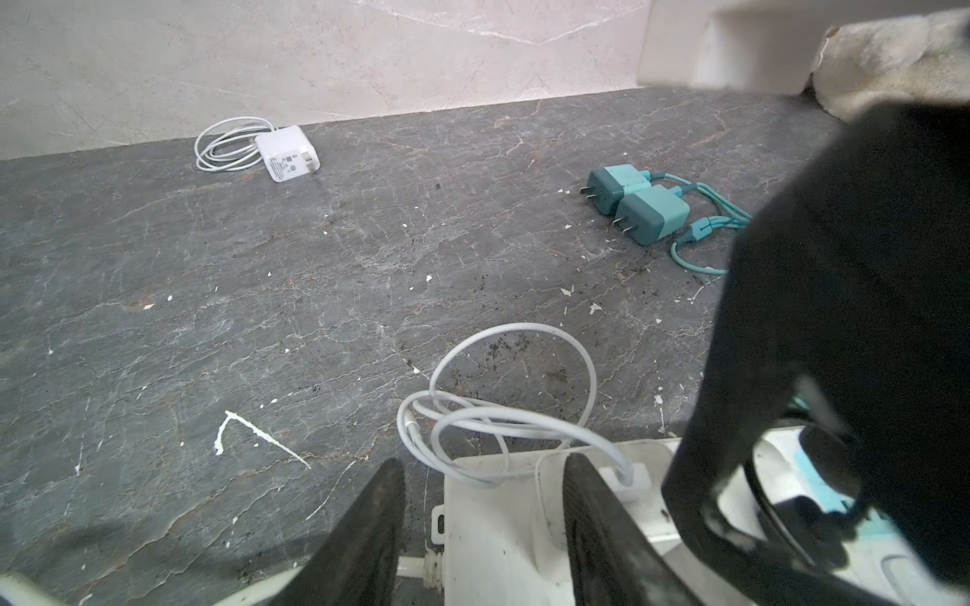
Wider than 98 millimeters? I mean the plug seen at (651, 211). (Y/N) N
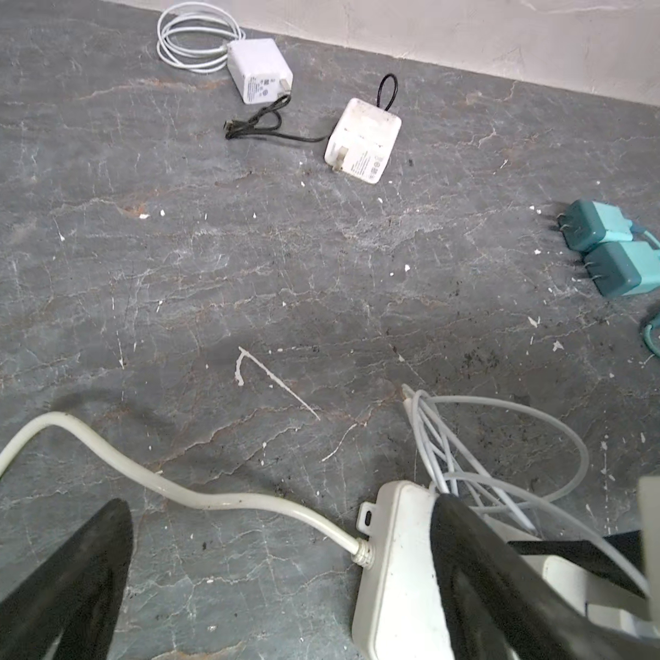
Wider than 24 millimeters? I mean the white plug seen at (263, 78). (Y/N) Y
